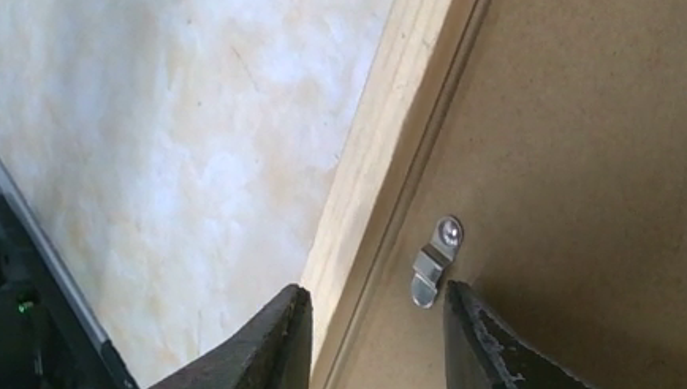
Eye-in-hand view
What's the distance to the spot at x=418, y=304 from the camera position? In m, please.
0.162 m
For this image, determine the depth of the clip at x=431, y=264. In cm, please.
15.5 cm
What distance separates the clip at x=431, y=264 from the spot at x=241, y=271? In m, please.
0.096 m
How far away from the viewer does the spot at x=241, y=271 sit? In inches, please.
9.2 in
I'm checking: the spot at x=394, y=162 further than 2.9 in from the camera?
yes
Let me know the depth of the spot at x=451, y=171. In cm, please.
15.1 cm
